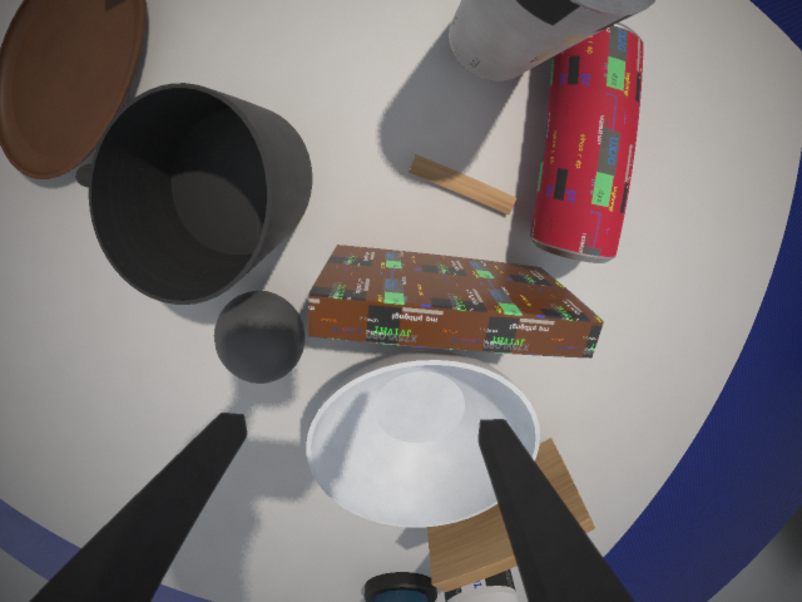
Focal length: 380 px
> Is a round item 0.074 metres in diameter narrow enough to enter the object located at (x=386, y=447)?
Yep
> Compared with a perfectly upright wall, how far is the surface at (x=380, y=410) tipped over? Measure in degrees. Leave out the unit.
88
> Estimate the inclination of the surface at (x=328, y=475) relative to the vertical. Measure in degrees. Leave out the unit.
14
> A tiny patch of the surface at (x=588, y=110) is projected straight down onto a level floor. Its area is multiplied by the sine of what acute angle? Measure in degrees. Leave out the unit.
56
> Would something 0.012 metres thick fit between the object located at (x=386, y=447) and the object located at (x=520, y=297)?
Yep
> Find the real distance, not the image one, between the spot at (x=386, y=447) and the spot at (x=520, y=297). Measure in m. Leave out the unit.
0.167
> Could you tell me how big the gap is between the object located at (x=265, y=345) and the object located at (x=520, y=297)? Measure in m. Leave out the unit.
0.026
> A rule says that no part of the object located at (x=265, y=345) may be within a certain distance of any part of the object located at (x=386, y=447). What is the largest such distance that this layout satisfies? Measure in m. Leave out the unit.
0.027
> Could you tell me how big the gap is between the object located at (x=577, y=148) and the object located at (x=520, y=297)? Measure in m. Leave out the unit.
0.018
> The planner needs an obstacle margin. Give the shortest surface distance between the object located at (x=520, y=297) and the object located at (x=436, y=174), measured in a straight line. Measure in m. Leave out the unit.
0.031
